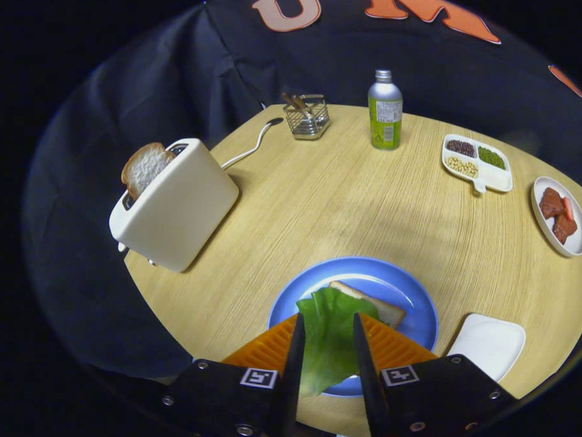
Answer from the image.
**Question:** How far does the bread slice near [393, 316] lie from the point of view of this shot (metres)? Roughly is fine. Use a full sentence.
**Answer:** Seen from the camera, the bread slice near [393, 316] lies at a depth of 0.20 metres.

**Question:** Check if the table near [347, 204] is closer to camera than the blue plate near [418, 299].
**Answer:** No.

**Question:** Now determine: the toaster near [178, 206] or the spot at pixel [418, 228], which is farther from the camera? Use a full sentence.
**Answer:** Between the toaster near [178, 206] and the spot at pixel [418, 228], the one lying at greater depth is the toaster near [178, 206].

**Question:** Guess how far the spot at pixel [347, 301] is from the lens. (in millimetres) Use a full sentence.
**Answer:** Looking through the camera, the spot at pixel [347, 301] is about 221 millimetres away.

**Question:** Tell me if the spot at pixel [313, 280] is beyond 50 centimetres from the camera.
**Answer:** No.

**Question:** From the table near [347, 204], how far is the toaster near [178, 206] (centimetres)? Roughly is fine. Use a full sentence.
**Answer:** A string stretched from the table near [347, 204] to the toaster near [178, 206] would measure 28 centimetres.

